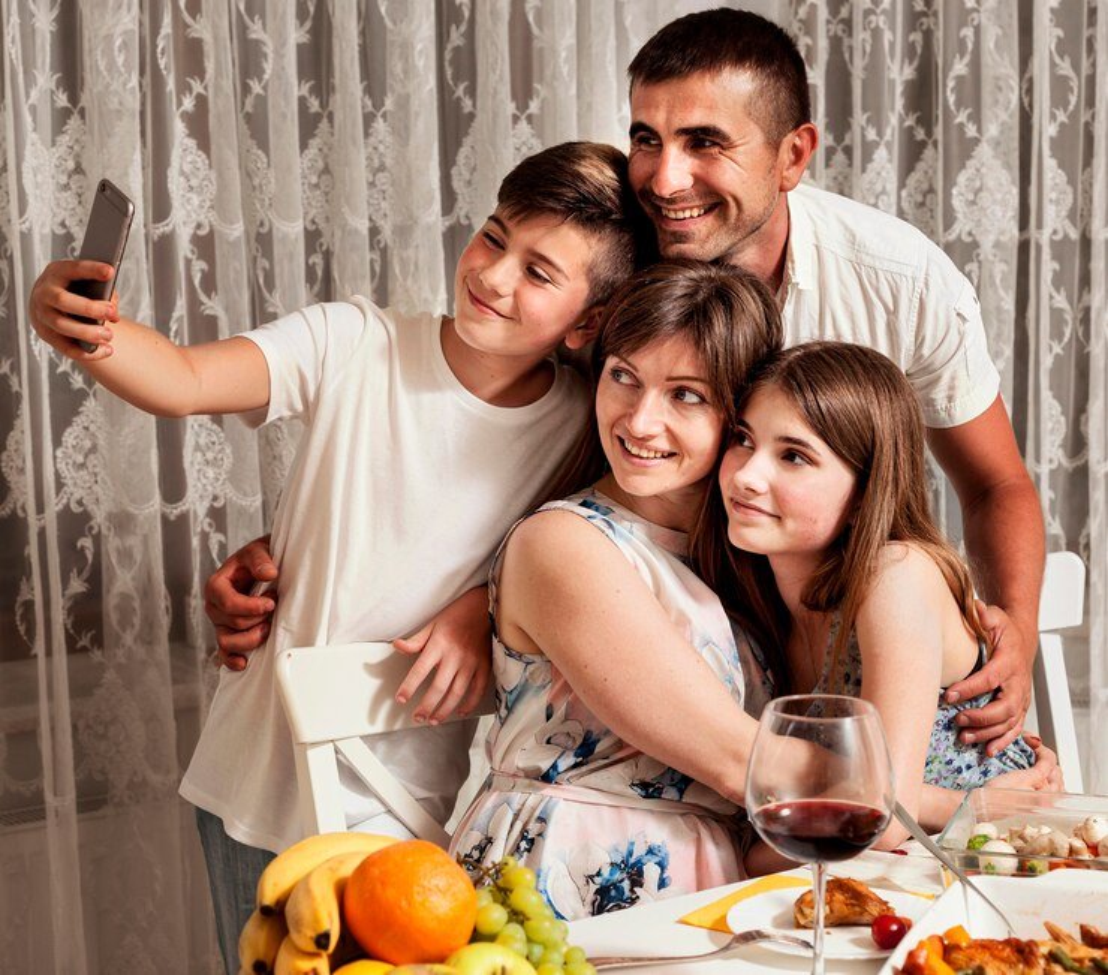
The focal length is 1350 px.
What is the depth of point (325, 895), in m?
0.840
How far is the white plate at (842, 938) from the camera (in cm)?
112.4
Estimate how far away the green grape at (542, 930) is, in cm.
90.1
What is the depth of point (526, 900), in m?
0.916
